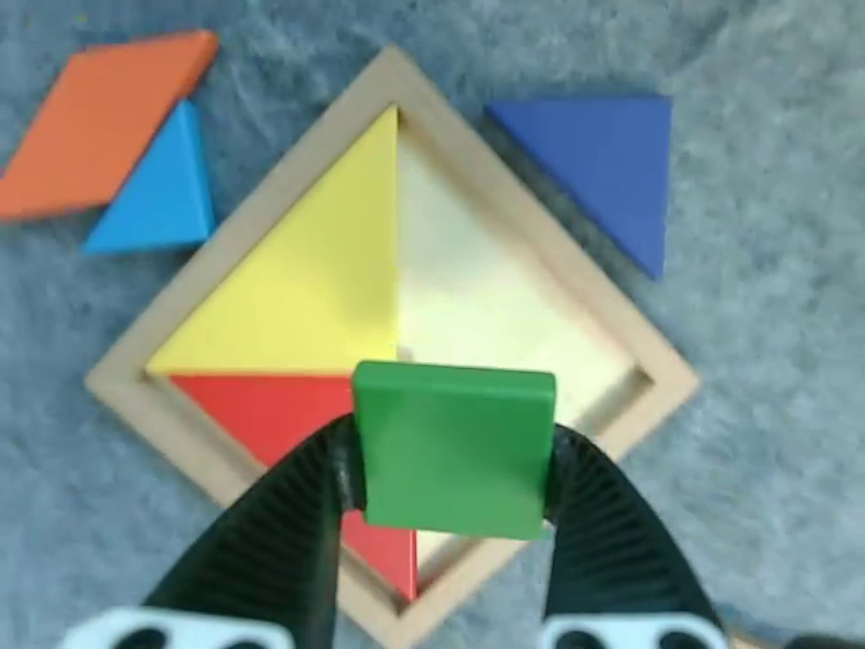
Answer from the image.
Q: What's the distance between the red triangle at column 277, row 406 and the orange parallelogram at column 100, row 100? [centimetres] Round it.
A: 9 centimetres
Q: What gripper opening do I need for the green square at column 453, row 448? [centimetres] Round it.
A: 4 centimetres
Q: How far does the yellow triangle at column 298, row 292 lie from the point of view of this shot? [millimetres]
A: 160 millimetres
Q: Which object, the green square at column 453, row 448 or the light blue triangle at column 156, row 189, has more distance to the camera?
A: The light blue triangle
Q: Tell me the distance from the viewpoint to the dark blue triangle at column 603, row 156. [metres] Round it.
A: 0.16 metres
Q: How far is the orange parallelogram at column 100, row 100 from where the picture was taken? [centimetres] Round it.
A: 15 centimetres
